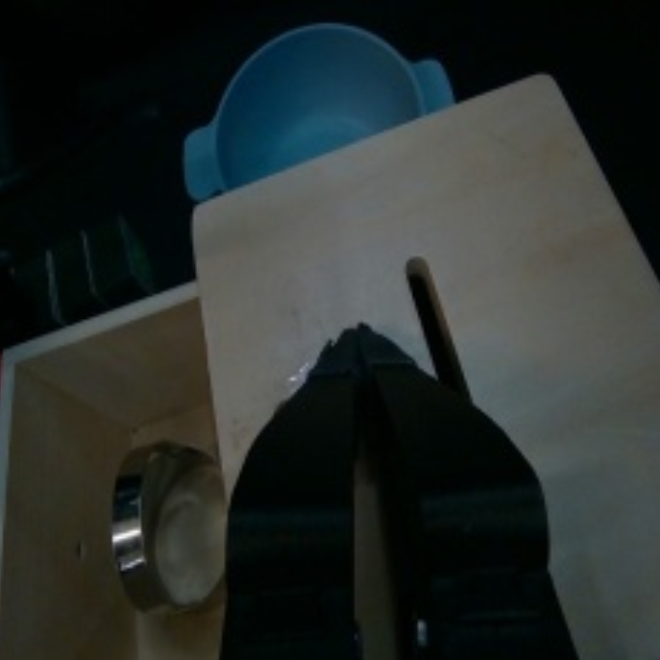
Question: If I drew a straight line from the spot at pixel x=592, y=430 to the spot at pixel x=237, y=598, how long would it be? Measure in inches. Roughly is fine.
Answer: 4 inches.

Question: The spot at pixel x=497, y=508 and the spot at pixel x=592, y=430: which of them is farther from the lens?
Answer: The spot at pixel x=592, y=430.

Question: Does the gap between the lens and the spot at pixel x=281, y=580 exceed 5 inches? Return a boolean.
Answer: False

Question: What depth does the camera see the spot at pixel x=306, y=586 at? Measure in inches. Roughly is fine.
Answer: 3 inches.

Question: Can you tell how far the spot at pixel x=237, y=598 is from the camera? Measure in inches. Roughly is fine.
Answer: 3 inches.

